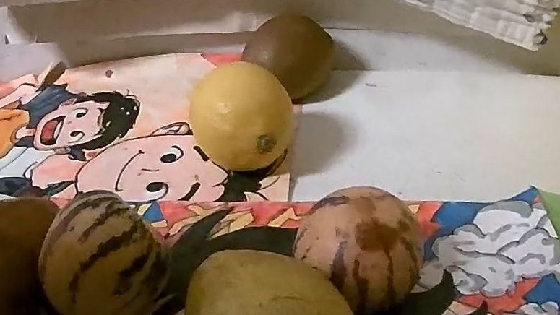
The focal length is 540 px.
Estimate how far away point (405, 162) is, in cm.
28.8
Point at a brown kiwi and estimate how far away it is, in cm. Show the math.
Position in the image: (293, 45)
Edge pixels: (260, 26), (326, 78)
Size in pixels = √((326 − 260)² + (78 − 26)²) = 84 px
Real size ≈ 5.5 cm
Distance = focal length × real size / size in pixels = 540 × 5.5 / 84 = 35.4 cm
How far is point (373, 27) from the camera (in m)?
0.355
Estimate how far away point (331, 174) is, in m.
0.285
